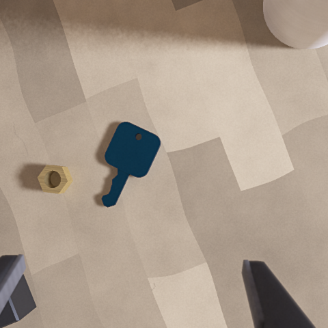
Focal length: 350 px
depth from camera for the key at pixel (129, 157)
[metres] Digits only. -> 0.208
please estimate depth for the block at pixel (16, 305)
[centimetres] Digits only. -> 20.0
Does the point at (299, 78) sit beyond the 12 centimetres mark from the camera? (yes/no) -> yes
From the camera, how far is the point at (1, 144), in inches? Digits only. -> 8.7
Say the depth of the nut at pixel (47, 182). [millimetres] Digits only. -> 212
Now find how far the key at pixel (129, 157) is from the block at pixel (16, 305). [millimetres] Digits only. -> 103
